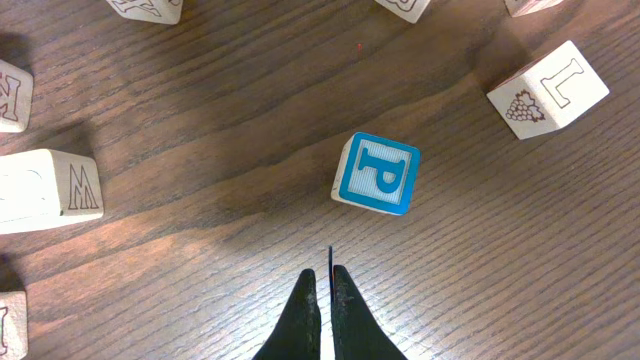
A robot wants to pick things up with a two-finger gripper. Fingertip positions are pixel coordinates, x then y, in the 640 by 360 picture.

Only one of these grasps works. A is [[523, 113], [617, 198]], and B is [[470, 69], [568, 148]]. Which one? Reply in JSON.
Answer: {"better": "B", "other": "finger_hits_object"}

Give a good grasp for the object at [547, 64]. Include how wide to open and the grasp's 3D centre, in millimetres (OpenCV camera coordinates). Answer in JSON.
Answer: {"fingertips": [[504, 168], [550, 36]], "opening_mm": 76, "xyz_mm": [110, -40, 167]}

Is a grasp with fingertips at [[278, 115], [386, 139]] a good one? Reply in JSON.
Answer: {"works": false, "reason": "finger_hits_object"}

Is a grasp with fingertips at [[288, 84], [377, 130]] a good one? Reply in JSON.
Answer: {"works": false, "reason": "finger_hits_object"}

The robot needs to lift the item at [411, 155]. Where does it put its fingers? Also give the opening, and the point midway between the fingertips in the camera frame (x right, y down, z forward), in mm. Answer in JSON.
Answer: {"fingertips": [[315, 163], [419, 193]], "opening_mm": 53, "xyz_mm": [25, 0, 159]}

